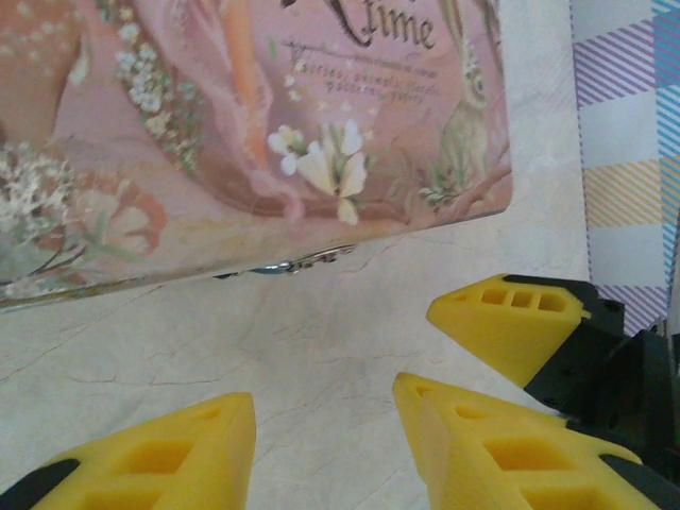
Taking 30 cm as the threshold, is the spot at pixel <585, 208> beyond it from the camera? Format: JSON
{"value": true}

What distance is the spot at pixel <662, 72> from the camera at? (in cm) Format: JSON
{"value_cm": 52.5}

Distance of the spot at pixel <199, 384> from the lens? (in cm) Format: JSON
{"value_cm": 18.4}

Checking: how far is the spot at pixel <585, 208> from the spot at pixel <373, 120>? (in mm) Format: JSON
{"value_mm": 602}

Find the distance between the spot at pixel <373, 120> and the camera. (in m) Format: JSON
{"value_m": 0.136}

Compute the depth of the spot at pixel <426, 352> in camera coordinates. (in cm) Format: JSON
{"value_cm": 30.4}

